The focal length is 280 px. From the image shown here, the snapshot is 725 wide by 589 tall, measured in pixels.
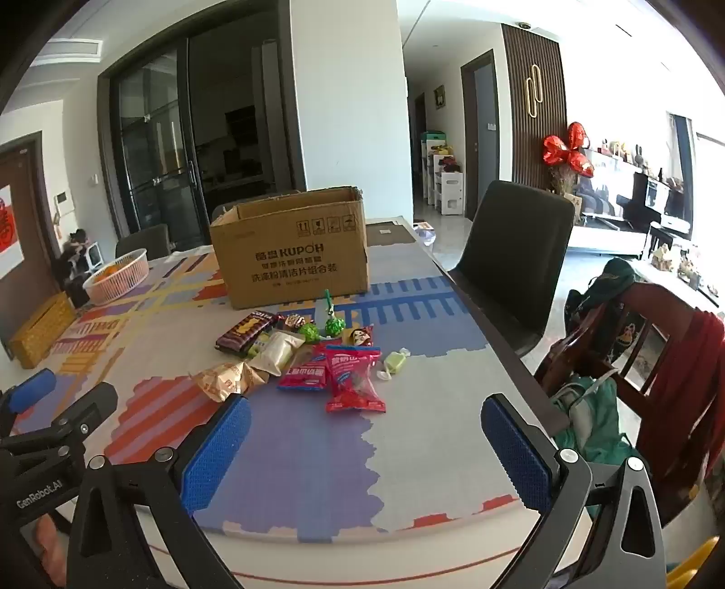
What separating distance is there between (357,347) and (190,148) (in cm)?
185.1

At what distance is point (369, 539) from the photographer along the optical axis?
0.15m

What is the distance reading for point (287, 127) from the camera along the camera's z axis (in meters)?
1.26

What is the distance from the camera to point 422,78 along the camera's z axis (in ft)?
11.27

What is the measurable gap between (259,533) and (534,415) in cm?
26.3

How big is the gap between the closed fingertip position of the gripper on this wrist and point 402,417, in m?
0.14

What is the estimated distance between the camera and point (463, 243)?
103.58 inches

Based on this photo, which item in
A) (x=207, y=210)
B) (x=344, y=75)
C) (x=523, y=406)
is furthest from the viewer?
(x=207, y=210)

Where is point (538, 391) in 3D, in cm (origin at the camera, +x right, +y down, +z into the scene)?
(18.0, 8.3, 24.5)

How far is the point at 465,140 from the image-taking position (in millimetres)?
2895

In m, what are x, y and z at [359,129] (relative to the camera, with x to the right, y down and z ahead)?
(-0.039, -0.982, 1.274)

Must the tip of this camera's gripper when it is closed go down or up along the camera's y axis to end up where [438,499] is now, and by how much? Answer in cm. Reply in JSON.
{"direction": "down", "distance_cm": 10.4}

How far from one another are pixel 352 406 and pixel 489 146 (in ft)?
12.32

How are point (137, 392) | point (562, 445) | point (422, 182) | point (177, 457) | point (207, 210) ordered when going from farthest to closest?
point (422, 182)
point (207, 210)
point (562, 445)
point (137, 392)
point (177, 457)

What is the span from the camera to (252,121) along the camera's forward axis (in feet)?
9.06

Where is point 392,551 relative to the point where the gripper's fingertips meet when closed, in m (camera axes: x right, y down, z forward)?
(0.017, 0.128, 0.010)

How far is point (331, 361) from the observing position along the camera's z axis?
282 mm

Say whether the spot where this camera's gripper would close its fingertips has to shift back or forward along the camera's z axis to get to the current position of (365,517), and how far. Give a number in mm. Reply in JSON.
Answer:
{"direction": "forward", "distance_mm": 35}

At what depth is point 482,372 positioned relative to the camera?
0.930 feet

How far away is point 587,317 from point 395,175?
1.33 m

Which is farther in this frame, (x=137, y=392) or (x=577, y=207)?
(x=577, y=207)

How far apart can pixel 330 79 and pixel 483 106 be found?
8.397 ft

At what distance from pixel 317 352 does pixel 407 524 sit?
0.672ft

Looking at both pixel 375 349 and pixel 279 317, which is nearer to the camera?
pixel 375 349

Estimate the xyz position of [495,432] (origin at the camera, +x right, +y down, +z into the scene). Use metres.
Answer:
(0.049, 0.046, 0.092)

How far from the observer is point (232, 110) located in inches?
102.47
